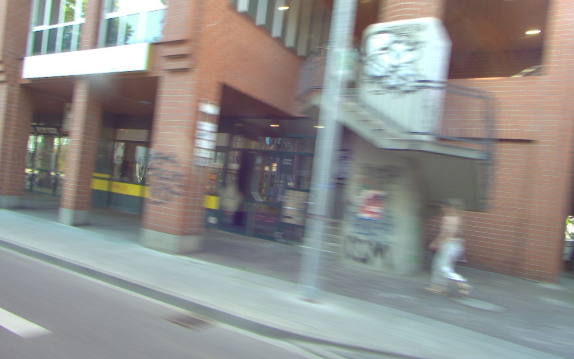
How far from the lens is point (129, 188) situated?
15347 millimetres

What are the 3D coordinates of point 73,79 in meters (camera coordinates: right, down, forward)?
(-5.61, -2.51, 10.85)

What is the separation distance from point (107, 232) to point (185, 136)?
12.4 feet

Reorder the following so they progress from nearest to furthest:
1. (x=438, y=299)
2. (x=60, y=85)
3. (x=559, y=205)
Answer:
(x=438, y=299) → (x=559, y=205) → (x=60, y=85)

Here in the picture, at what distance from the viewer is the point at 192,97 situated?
833 centimetres

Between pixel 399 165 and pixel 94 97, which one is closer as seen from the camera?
pixel 399 165

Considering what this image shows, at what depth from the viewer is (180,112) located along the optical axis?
848 centimetres

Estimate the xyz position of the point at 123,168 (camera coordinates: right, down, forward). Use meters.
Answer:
(-7.80, -0.50, 19.49)

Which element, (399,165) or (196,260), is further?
(399,165)

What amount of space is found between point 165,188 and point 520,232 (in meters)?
9.17

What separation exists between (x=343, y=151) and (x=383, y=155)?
9.28ft

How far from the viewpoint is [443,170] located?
27.3ft

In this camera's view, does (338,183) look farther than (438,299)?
Yes

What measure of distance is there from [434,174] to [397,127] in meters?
1.63

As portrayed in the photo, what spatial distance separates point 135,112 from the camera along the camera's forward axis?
47.8ft

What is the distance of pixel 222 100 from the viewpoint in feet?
35.6

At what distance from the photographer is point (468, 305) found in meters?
6.81

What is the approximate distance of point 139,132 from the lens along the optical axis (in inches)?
602

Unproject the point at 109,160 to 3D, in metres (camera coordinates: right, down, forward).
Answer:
(-6.98, -0.70, 16.04)

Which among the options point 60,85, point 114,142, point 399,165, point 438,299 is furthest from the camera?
point 114,142

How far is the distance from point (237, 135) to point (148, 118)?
165 inches

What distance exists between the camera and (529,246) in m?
10.8

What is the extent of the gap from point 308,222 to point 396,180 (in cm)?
306
